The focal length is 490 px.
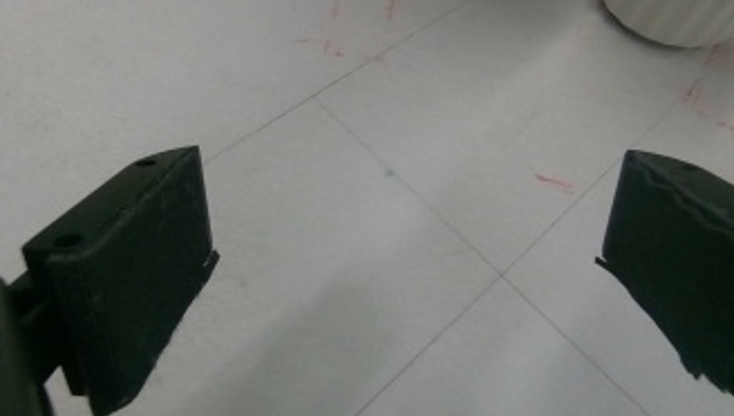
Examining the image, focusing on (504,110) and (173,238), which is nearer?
(173,238)

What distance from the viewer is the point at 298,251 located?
0.492ft

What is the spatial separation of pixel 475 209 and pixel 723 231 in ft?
0.311

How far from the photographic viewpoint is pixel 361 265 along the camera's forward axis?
0.149 metres

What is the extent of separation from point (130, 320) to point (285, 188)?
0.301 ft

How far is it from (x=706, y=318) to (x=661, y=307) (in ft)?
0.033

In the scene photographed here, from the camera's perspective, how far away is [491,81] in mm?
189

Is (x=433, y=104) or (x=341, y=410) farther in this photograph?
(x=433, y=104)

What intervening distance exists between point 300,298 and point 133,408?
52 millimetres

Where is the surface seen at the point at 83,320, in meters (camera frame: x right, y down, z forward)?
(-0.038, 0.015, 0.065)

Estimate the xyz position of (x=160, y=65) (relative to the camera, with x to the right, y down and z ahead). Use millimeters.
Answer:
(-77, -53, 183)

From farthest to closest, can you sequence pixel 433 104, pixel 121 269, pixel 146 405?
1. pixel 433 104
2. pixel 146 405
3. pixel 121 269

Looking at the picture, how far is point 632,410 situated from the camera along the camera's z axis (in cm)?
13.2

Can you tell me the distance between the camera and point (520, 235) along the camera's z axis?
0.157m

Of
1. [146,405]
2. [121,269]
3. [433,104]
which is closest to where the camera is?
[121,269]

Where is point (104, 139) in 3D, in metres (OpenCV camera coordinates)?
(-0.089, -0.023, 0.165)

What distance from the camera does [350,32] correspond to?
0.648 feet

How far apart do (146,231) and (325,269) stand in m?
0.076

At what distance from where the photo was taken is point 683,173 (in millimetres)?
82

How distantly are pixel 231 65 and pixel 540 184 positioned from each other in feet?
0.397

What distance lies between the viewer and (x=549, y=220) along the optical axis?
161 mm

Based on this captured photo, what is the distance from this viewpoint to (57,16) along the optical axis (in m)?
0.192

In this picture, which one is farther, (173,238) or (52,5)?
(52,5)
